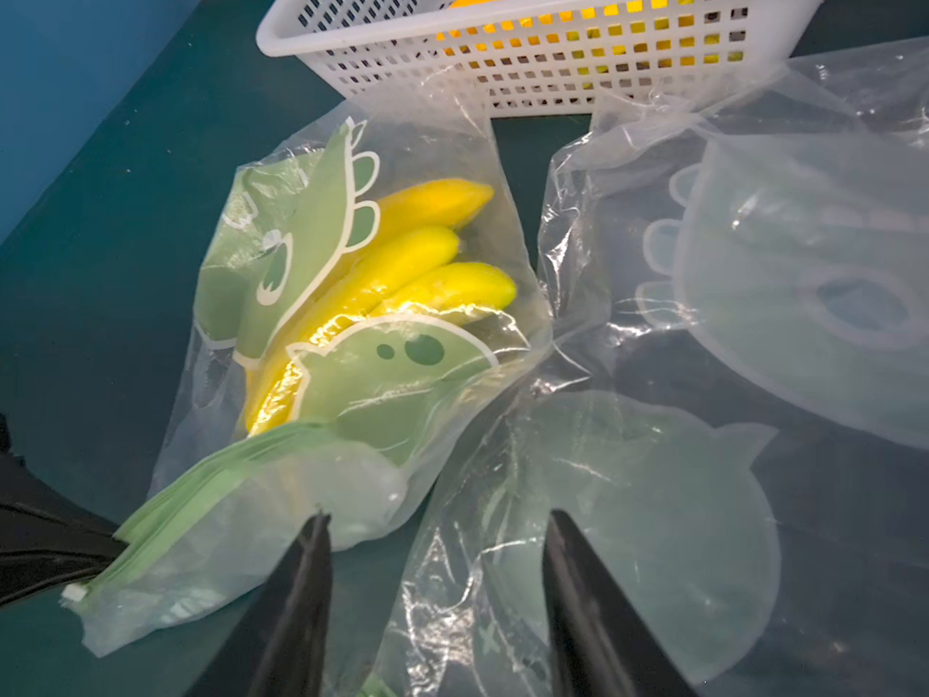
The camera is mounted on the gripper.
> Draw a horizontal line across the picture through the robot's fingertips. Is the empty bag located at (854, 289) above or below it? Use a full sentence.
The empty bag located at (854, 289) appears above the robot's fingertips in the picture.
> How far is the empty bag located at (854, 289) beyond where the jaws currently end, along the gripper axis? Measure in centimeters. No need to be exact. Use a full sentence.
Moving straight along its axis, the tool tip reaches the level of the empty bag located at (854, 289) after 13 cm.
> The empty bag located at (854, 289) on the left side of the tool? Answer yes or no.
No
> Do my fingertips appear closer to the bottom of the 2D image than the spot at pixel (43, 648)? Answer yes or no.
No.
